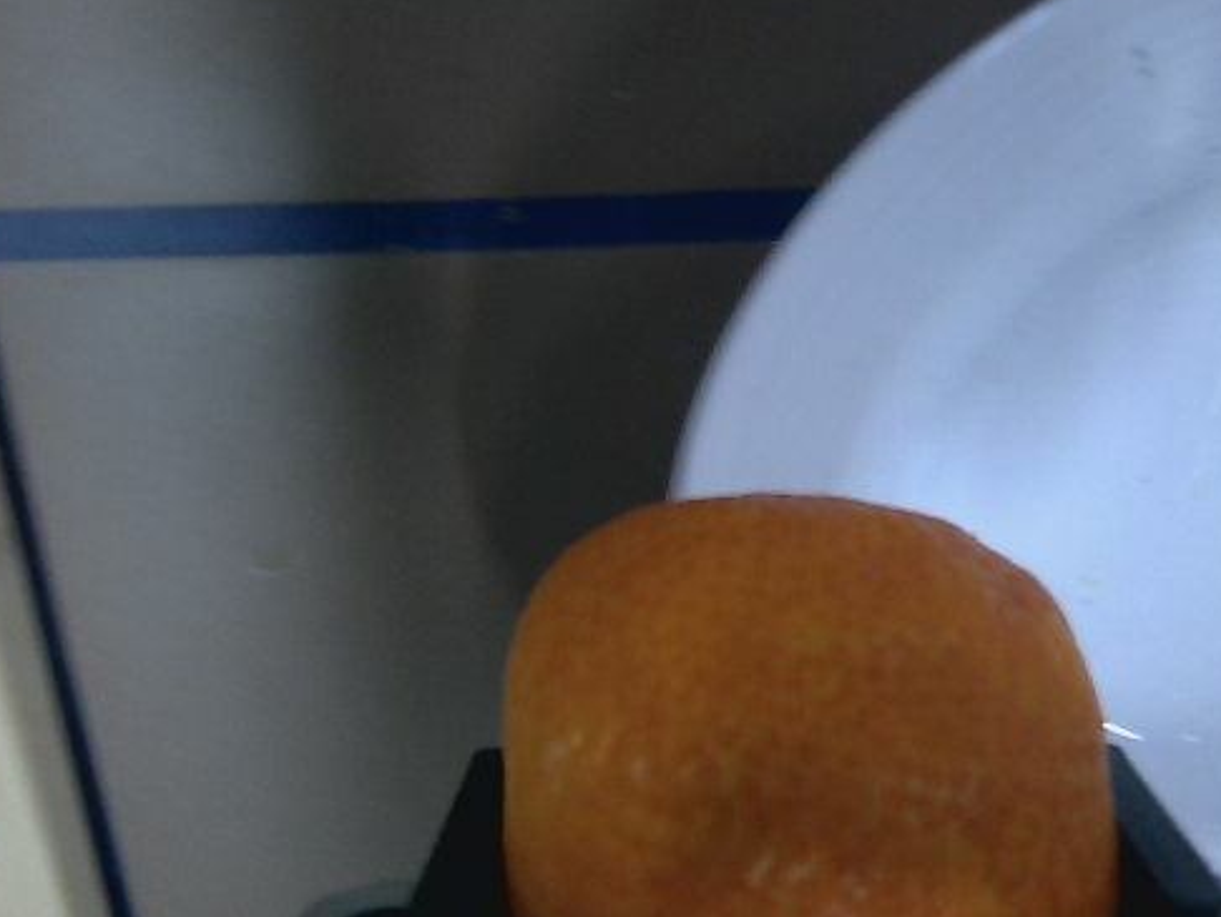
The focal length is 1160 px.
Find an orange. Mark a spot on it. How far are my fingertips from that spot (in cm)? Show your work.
Where the fingertips would meet: at (787, 801), depth ~ 16.0 cm
Orange: at (805, 729), depth ~ 13.2 cm
Forward = object depth - fingertip depth = 13.2 - 16.0 = -2.8 cm
Right of the fingertips ~ 0.0 cm
Down from the fingertips ~ -1.8 cm
Straight-line distance = sqrt(forward**2 + right**2 + down**2) = sqrt((-2.8)**2 + 0.0**2 + (-1.8)**2) = 3.3 cm
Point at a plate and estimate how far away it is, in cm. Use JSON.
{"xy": [1134, 310], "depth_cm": 21.5}
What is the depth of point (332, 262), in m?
0.212
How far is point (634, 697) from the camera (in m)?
0.135
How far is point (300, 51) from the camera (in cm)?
19.5
